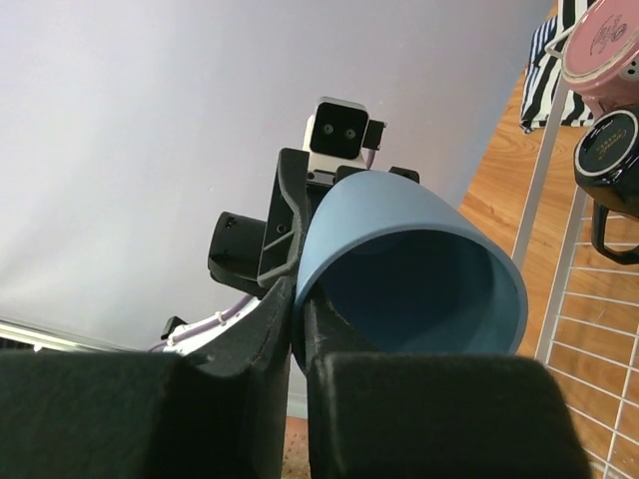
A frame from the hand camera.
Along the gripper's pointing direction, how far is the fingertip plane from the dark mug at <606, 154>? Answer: 0.129 m
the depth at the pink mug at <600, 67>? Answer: 0.284 m
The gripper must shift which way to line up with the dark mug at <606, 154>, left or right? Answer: right
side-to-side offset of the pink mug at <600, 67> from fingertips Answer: right 0.216 m
